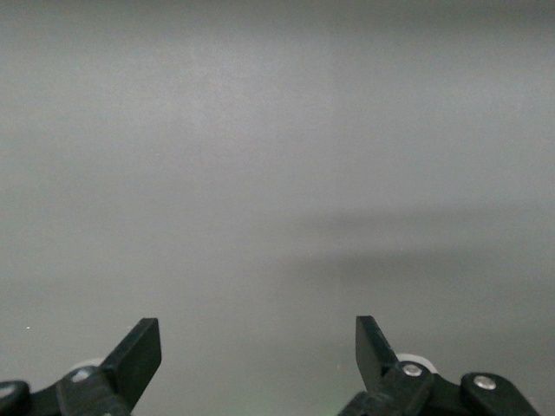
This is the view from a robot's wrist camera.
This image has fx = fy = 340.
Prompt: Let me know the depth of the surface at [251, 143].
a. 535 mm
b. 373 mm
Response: a

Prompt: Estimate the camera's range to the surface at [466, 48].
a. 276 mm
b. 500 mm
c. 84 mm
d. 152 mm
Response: b

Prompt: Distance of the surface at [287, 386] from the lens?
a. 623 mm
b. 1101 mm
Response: a

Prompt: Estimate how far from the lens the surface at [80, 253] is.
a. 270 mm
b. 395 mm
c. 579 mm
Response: c

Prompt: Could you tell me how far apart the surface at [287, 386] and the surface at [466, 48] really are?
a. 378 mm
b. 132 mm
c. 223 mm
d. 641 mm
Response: d

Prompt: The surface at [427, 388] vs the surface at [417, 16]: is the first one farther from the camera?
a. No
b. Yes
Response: a

